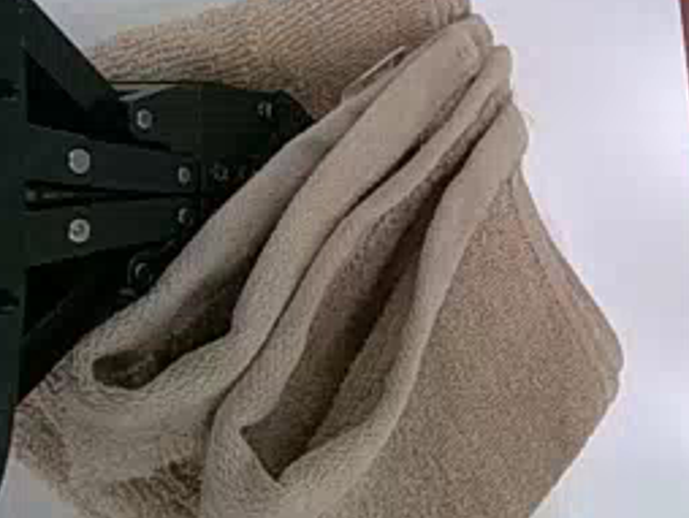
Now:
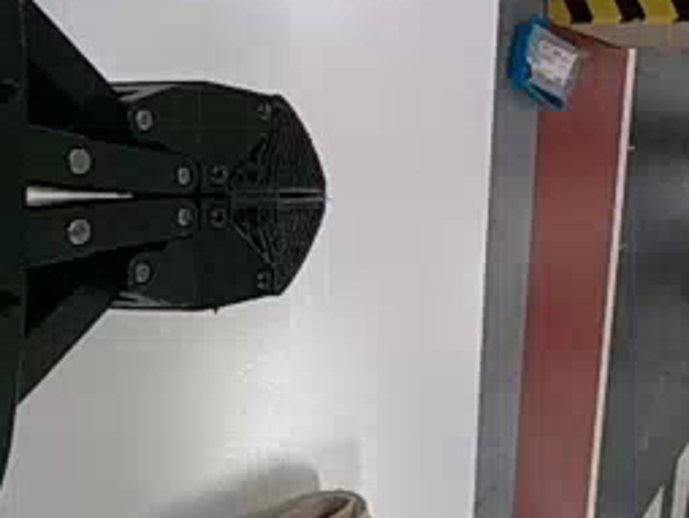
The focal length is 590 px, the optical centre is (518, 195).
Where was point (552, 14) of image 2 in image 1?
out of view
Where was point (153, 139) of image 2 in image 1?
on the gripper
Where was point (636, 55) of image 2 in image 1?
out of view
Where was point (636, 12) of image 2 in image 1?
out of view
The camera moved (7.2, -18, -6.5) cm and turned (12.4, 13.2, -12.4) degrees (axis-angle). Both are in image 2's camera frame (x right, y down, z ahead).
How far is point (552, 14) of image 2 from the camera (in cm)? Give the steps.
Same point in image 1: out of view, so can't triangulate
Depth ≈ 211.3 cm
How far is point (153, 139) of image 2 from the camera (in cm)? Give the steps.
Same point in image 1: it moves with the camera, so can't triangulate
Depth ≈ 12.2 cm
